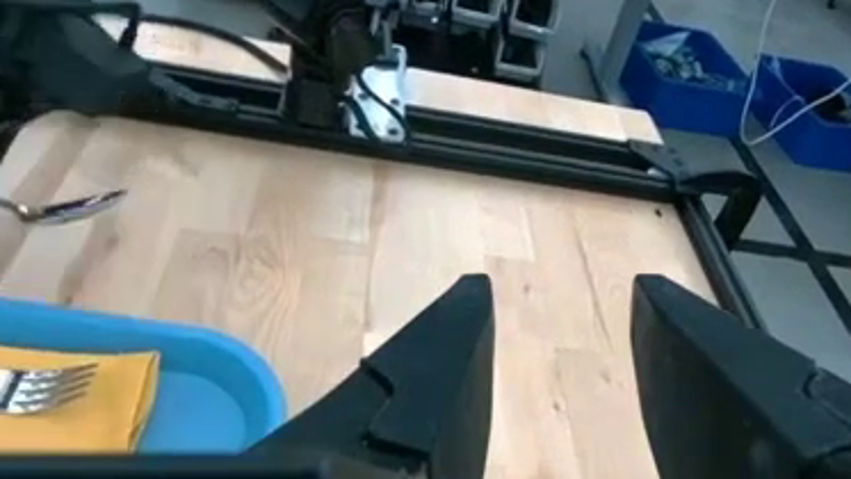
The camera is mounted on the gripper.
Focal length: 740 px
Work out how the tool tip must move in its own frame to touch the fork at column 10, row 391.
left 26.8 cm, down 19.1 cm and forward 23.2 cm
